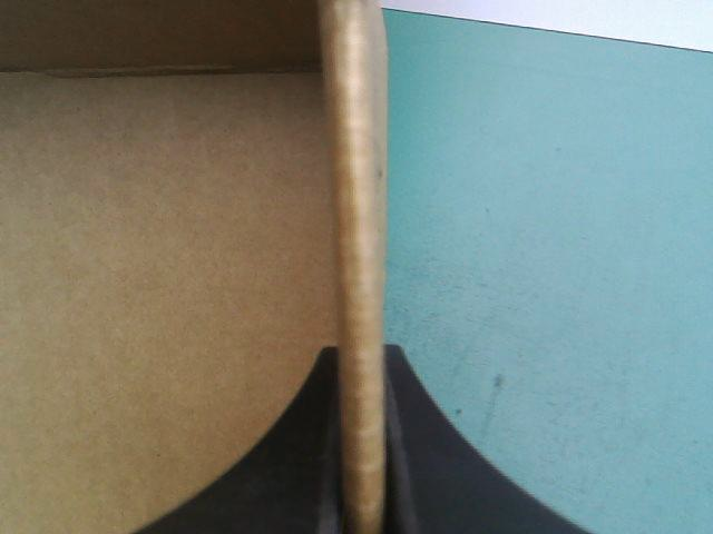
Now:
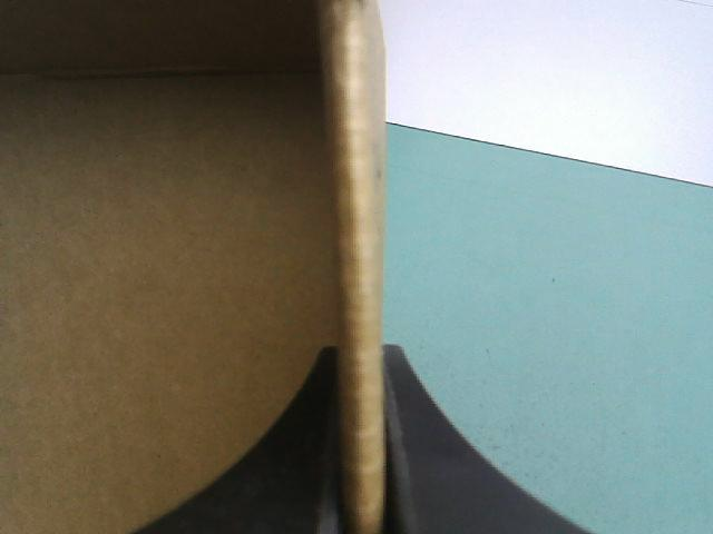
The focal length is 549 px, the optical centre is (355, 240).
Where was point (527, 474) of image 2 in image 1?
[502, 306]
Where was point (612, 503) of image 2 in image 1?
[575, 331]
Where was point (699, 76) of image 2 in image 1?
out of view
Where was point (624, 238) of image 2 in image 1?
[633, 109]
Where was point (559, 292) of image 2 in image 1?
[559, 159]
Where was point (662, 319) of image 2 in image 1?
[657, 182]
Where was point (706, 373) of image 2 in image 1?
[693, 229]
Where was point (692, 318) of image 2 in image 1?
[689, 181]
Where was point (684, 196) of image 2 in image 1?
[706, 66]
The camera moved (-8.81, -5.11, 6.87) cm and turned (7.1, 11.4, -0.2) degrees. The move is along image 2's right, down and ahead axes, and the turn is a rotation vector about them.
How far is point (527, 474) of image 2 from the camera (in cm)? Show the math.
In image 1: (502, 306)
Lens distortion: small
Corrected for the turn = (502, 306) rotated by (-7.1, -11.4, 0.2) degrees = (391, 374)
Parallax in x = 391 − 527 = -136 px
Pixels from centre = 391 − 355 = 36 px
Depth = (focal length × move right − pixels from centre × move ahead) / parallax = (549 × (-8.81) − 36 × 6.87) / (-136) = (-4836.69 − 247.32) / (-136) = -5084.01 / (-136) = 37.4 cm
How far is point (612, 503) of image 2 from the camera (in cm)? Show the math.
In image 1: (575, 331)
Lens distortion: small
Corrected for the turn = (575, 331) rotated by (-7.1, -11.4, 0.2) degrees = (460, 396)
Parallax in x = 460 − 612 = -152 px
Pixels from centre = 460 − 355 = 105 px
Depth = (focal length × move right − pixels from centre × move ahead) / parallax = (549 × (-8.81) − 105 × 6.87) / (-152) = (-4836.69 − 721.35) / (-152) = -5558.04 / (-152) = 36.6 cm
